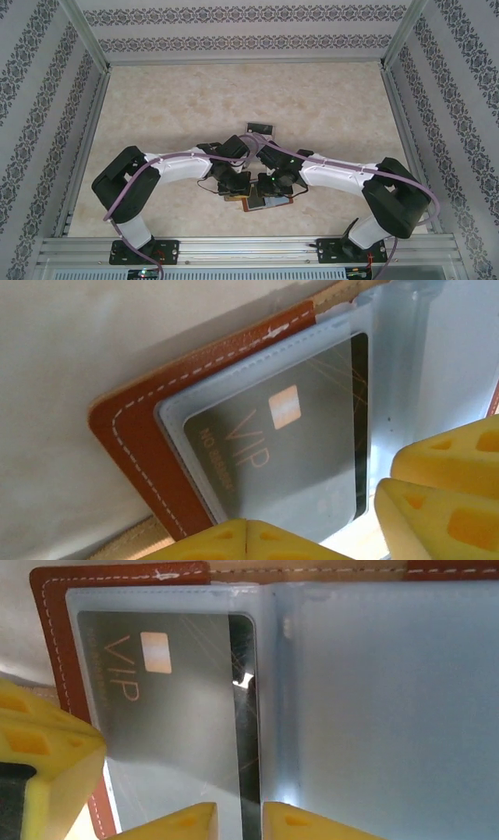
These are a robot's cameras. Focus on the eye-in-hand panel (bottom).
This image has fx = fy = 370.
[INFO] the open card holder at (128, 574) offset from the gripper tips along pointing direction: 3.1 cm.
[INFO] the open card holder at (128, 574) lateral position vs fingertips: Left: 3.0 cm.
